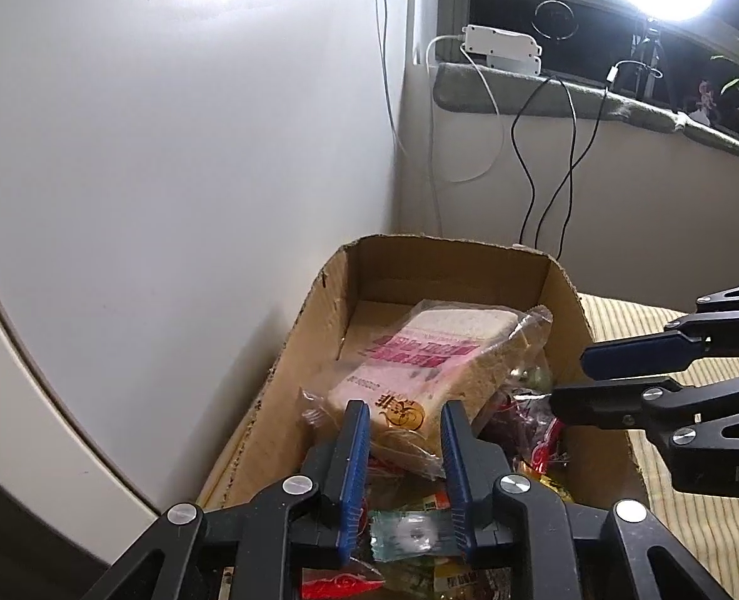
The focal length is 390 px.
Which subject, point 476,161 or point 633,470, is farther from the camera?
point 476,161

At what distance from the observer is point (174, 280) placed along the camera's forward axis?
0.576 ft

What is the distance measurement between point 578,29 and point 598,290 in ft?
3.72

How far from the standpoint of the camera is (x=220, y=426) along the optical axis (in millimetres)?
227

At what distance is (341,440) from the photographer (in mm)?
98

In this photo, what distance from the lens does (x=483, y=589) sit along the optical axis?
0.13 meters

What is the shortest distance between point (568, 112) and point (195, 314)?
0.59m

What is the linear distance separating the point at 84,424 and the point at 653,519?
189mm

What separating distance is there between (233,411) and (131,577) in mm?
201

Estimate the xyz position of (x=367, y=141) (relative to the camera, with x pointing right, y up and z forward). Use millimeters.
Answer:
(-5, 193, 443)

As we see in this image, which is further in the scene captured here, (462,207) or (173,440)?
(462,207)

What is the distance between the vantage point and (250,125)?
212 mm

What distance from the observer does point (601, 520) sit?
6.2 centimetres

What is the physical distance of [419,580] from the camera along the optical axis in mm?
140

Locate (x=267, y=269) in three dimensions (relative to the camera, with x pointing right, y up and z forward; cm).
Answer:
(-7.3, 2.2, 27.1)

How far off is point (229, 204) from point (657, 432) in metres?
0.23

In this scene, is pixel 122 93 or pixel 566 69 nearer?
pixel 122 93

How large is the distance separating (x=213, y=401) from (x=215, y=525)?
0.535 feet

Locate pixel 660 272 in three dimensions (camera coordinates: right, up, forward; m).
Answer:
(0.553, 0.059, 0.583)

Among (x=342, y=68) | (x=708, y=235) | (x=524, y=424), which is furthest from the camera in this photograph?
(x=708, y=235)

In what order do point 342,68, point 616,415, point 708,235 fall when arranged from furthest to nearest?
point 708,235, point 342,68, point 616,415

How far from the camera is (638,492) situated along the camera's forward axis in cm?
12.0

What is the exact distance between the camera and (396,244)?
302 mm
